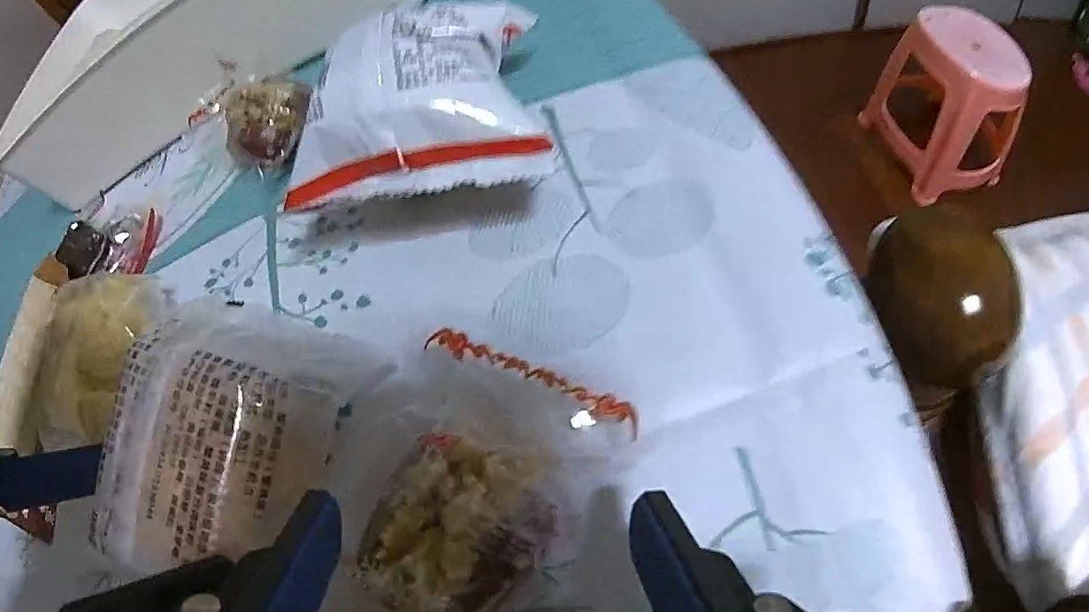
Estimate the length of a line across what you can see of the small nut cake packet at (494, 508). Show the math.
True size ≈ 5.3 cm
Endpoints: (397, 467), (578, 543)
Size in pixels = √((578 − 397)² + (543 − 467)²) = 196 px
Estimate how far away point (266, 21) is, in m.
0.225
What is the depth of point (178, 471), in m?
0.137
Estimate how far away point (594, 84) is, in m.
0.196
